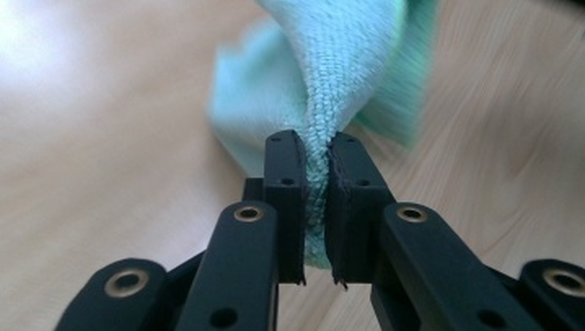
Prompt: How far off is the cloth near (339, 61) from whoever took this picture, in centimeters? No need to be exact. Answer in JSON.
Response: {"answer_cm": 11}

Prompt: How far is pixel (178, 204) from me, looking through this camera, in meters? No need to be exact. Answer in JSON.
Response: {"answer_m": 0.19}

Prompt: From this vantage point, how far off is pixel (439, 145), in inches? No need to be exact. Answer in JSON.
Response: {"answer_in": 9}

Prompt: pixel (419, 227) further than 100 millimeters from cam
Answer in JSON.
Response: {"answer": false}

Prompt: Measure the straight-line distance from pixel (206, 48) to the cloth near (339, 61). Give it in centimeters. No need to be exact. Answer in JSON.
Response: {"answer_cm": 17}

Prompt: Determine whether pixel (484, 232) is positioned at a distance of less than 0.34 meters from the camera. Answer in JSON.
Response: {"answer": true}

